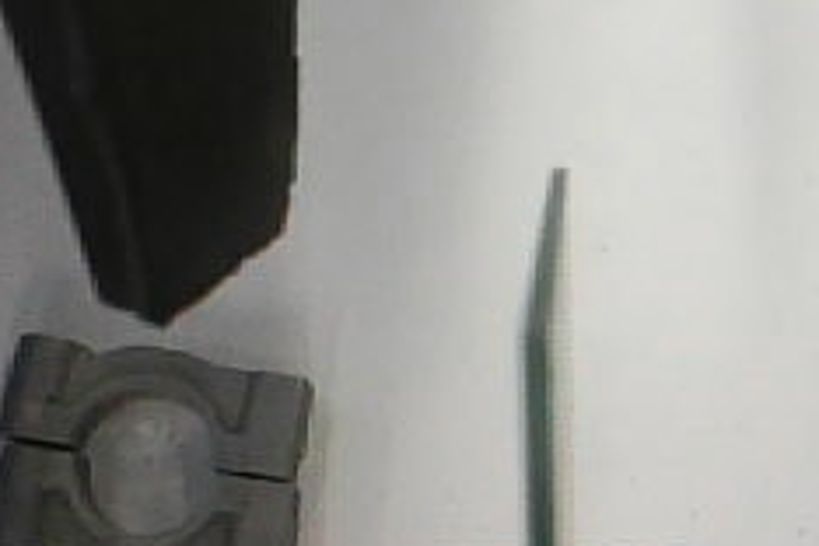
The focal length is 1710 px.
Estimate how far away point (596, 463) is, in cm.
31.2
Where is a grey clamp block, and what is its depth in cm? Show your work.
Location: (152, 460)
Opposite edges: (4, 443), (291, 484)
Span in the image = √((291 − 4)² + (484 − 443)²) = 290 px
True span ≈ 5.0 cm
Depth = focal length × true span ÷ span in the image = 1710 × 5.0 ÷ 290 = 29.5 cm
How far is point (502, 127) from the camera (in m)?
0.326
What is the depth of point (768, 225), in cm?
32.3
